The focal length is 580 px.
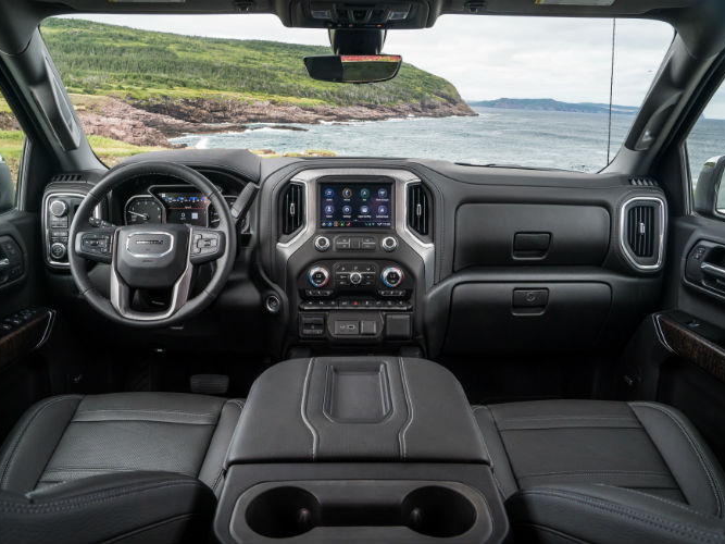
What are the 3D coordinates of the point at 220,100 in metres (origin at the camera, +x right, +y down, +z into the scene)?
(-0.77, -0.92, 3.08)

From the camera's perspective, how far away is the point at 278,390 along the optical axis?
5.87ft

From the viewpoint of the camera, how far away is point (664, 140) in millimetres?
3080

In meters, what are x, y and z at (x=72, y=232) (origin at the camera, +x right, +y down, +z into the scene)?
(-1.21, -0.17, 2.37)

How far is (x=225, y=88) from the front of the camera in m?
3.08

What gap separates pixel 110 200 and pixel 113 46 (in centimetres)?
83

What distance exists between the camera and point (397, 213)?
288 centimetres

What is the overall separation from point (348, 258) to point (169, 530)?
2.00 meters

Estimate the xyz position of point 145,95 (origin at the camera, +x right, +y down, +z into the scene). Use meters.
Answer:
(-1.18, -0.96, 3.09)

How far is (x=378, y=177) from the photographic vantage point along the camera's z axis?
2858 mm

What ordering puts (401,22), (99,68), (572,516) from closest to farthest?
(572,516)
(401,22)
(99,68)

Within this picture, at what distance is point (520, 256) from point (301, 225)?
1.16 meters

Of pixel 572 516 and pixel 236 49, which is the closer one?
pixel 572 516

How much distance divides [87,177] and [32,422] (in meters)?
1.44

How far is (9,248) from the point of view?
2.62m

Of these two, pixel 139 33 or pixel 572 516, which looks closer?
pixel 572 516

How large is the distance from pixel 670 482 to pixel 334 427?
3.62 feet

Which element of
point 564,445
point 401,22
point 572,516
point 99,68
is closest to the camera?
point 572,516

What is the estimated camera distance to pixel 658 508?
0.93 metres

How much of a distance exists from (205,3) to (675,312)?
2702 mm

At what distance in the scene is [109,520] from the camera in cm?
89

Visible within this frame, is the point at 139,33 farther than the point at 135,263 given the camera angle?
Yes

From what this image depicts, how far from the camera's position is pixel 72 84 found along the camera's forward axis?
304 centimetres
